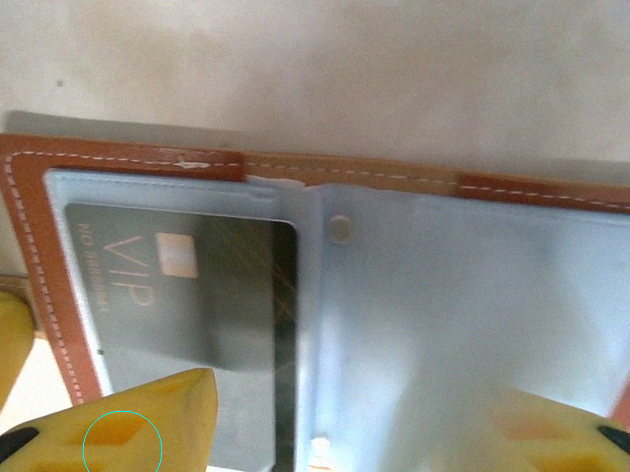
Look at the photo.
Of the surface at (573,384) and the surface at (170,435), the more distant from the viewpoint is the surface at (573,384).
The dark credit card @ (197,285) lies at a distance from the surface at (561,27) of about 8.8 cm.
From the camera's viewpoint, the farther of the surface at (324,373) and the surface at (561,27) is the surface at (324,373).
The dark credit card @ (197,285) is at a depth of 9.0 cm.
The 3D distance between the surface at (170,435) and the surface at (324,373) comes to 4.3 cm.
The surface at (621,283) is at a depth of 8.2 cm.
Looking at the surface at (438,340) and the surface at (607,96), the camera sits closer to the surface at (607,96).
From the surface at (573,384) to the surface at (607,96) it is 6.6 cm.
